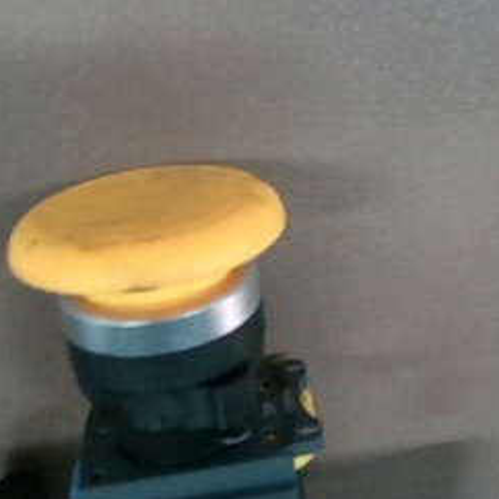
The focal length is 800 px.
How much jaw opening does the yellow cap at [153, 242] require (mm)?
36 millimeters
